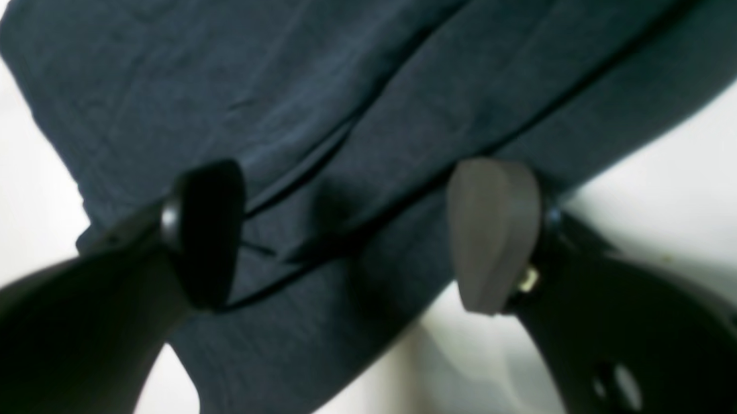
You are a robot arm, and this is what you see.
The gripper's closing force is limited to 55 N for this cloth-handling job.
Operator: Does the gap between the lens and the surface at (311,39) exceed 6 centimetres? Return a boolean.
Robot: True
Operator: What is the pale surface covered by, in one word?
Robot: Fabric
Operator: How far back from the lens is the point near (346,87)?
Robot: 12.4 centimetres
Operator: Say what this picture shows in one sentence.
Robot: A close view of folded dark cloth on a whitish surface, with two out-of-focus gripper fingers in front.
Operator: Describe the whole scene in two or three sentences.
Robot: A dark bluish-grey piece of fabric lies with several folds across a pale, whitish surface. Two blurry dark gripper fingers reach in from the lower left and lower right. The fabric runs off the top of the picture, and the pale surface shows at the sides and bottom.
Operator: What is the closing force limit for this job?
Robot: 55 N
